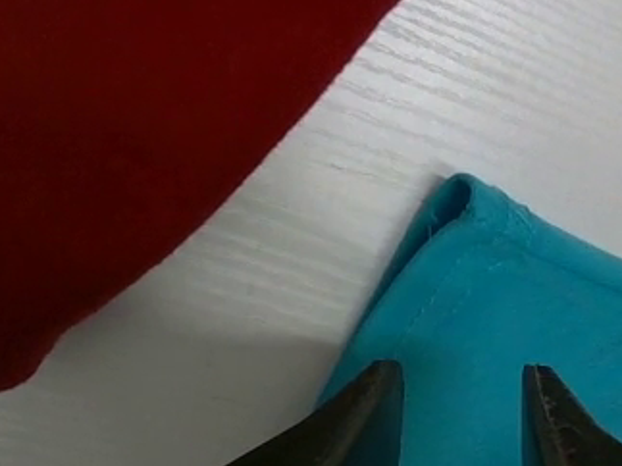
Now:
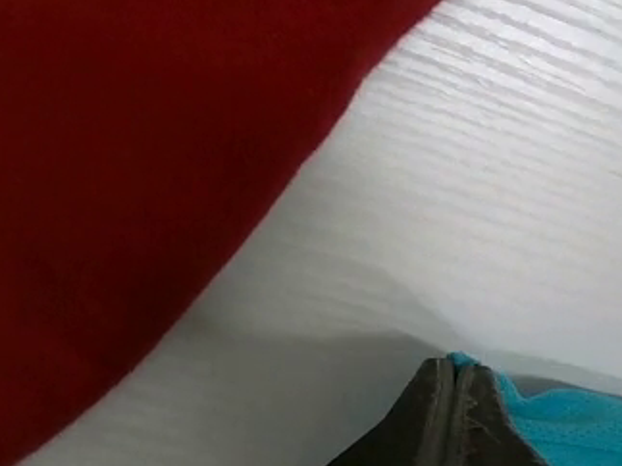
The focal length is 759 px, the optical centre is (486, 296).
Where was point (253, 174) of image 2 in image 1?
[334, 21]
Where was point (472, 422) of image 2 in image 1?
on the gripper
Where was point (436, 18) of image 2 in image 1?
out of view
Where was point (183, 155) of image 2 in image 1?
out of view
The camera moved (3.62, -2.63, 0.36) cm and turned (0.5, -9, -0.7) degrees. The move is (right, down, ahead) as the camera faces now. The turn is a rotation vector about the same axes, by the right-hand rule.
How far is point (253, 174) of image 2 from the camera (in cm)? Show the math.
In image 1: (334, 21)
Lens distortion: small
Without the rotation = (334, 21) rotated by (-0.5, 9, 0.7) degrees = (459, 32)
Shift in x = 459 - 253 = 206 px
Pixels from centre = 459 - 486 = -27 px
Depth = (focal length * move right - pixels from centre * move ahead) / shift = (759 * 3.62 - (-27) * 0.36) / 206 = (2747.58 - (-9.72)) / 206 = 2757.3 / 206 = 13.4 cm
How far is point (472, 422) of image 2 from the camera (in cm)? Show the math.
In image 1: it moves with the camera, so can't triangulate
Depth by eye: about 10.8 cm
